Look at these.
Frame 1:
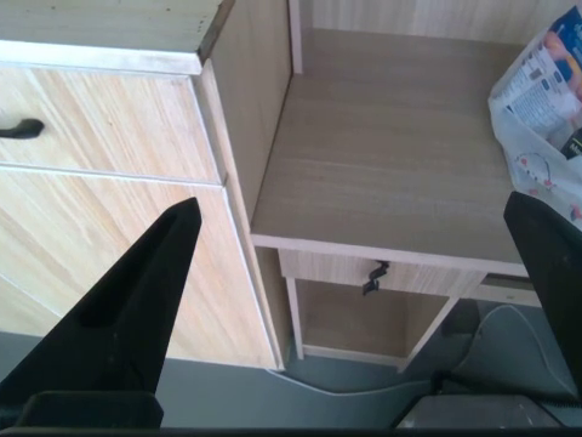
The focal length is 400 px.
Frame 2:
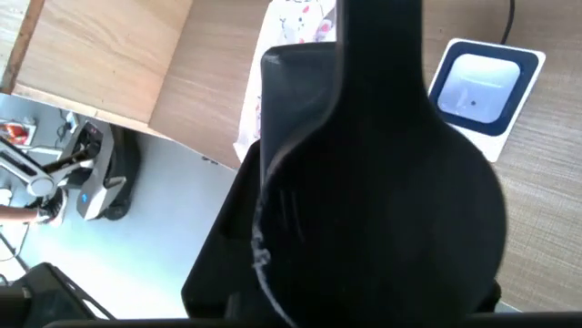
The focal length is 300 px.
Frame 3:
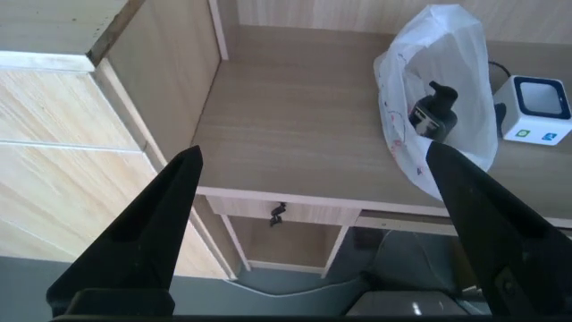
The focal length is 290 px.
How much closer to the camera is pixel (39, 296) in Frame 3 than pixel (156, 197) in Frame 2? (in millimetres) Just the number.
641
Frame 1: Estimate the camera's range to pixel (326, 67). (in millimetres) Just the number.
712
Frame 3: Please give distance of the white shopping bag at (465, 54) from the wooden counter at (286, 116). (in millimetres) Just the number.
352
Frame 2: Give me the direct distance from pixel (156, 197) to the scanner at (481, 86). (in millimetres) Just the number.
1757
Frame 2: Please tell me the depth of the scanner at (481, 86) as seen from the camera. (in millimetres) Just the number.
319
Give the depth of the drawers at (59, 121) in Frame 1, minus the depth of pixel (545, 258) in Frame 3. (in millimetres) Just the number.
305
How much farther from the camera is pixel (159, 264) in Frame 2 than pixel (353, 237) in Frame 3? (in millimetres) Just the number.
437
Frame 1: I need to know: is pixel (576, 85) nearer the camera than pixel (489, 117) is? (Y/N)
Y
